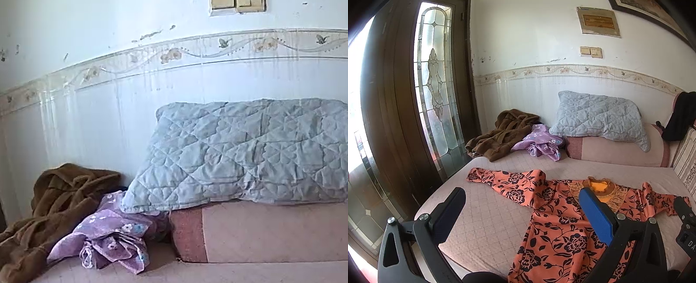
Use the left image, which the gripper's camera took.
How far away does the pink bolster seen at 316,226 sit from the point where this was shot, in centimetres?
67.8
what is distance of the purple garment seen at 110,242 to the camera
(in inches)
29.2
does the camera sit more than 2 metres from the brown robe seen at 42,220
no
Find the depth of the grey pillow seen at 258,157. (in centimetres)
70.9
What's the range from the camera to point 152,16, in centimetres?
106.6
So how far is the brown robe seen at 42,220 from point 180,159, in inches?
17.8
